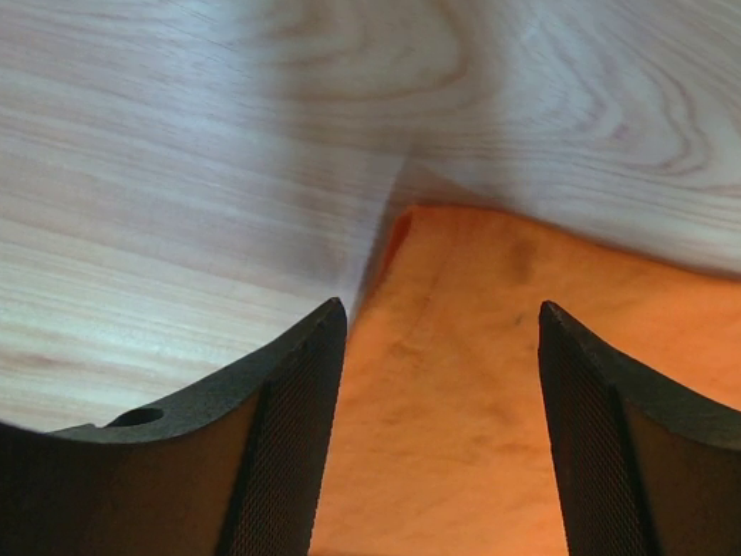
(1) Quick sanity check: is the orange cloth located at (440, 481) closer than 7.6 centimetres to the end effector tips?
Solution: No
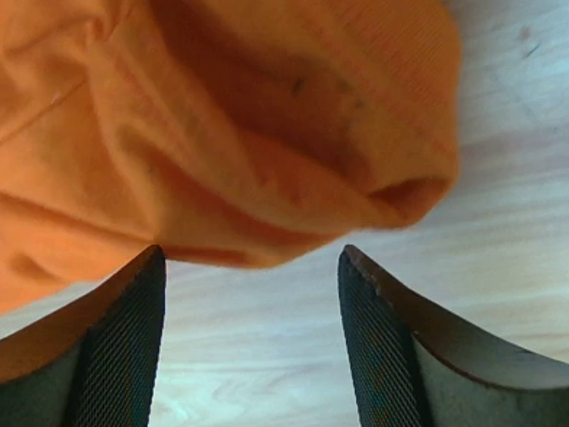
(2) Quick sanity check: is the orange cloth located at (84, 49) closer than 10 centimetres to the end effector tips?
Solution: Yes
